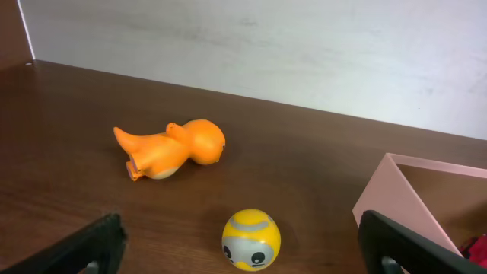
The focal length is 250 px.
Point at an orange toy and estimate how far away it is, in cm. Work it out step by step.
Location: (160, 151)
Edge pixels: (127, 154), (224, 145)
Apparent span = √((224 - 127)² + (154 - 145)²) = 97 px
Actual span ≈ 13.0 cm
Depth = focal length · actual span / apparent span = 250 · 13.0 / 97 = 33.5 cm
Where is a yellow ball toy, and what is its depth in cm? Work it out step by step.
Location: (251, 239)
Edge pixels: (222, 240), (280, 240)
Apparent span = 280 - 222 = 58 px
Actual span ≈ 5.7 cm
Depth = focal length · actual span / apparent span = 250 · 5.7 / 58 = 24.6 cm
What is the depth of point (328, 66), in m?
0.576
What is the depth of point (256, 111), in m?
0.564
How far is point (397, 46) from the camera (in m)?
0.540
